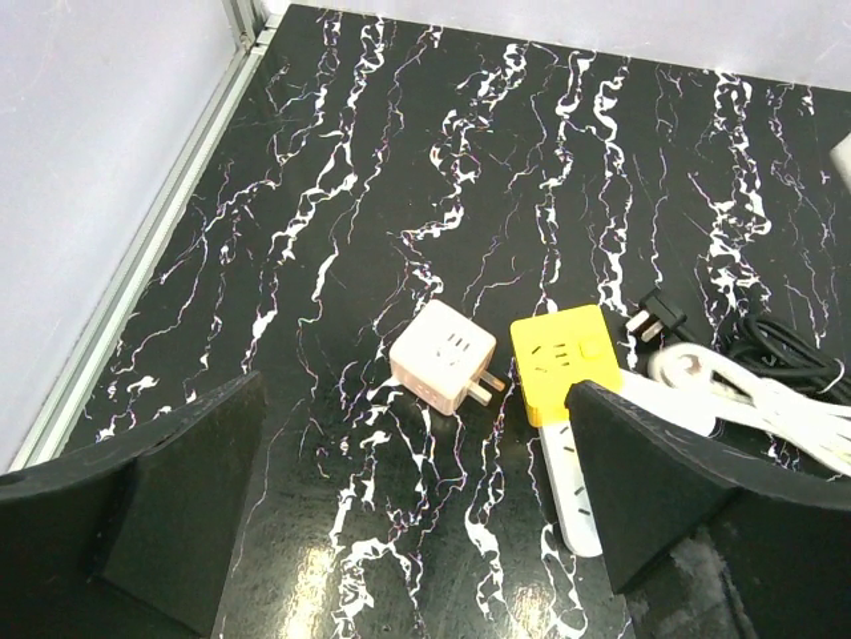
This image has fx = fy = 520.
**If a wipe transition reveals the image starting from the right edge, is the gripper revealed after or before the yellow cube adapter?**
after

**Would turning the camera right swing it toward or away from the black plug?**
toward

